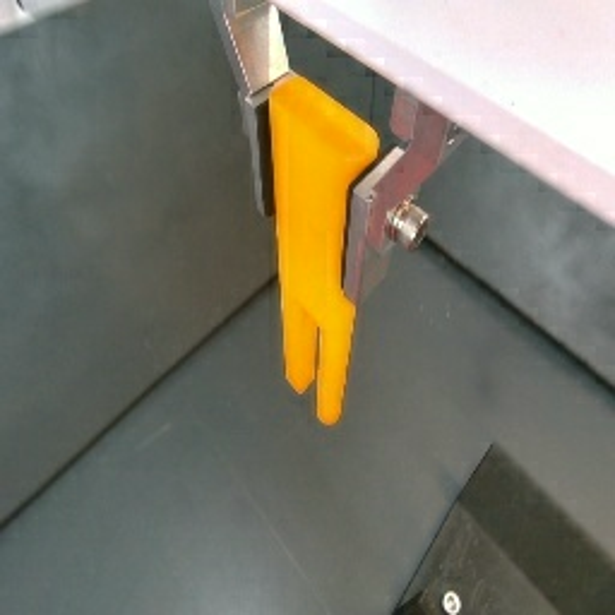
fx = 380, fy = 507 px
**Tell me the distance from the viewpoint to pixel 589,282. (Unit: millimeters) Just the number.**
308

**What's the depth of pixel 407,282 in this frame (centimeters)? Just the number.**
36.1

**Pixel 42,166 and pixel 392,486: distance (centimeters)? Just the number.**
30.1

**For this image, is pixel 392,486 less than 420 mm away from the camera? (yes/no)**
Yes

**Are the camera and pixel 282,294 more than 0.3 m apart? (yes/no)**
No

